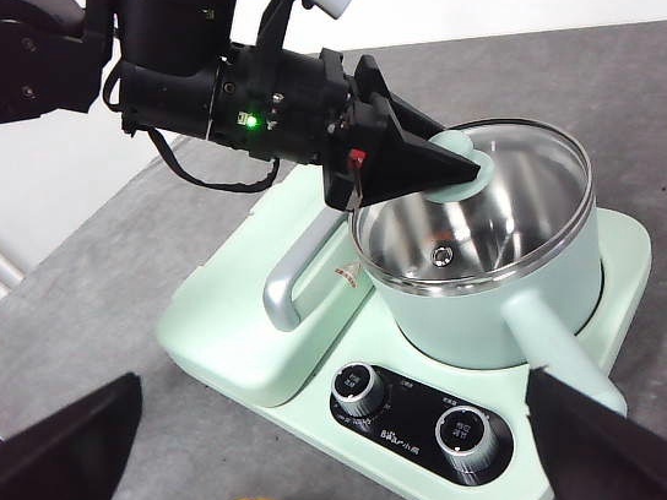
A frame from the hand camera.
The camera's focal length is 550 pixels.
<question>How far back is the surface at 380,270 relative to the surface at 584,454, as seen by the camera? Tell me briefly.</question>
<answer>I'd say 25.2 centimeters.</answer>
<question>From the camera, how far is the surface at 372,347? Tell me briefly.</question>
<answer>Approximately 42.3 centimeters.</answer>
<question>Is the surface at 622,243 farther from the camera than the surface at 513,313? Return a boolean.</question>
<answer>true</answer>
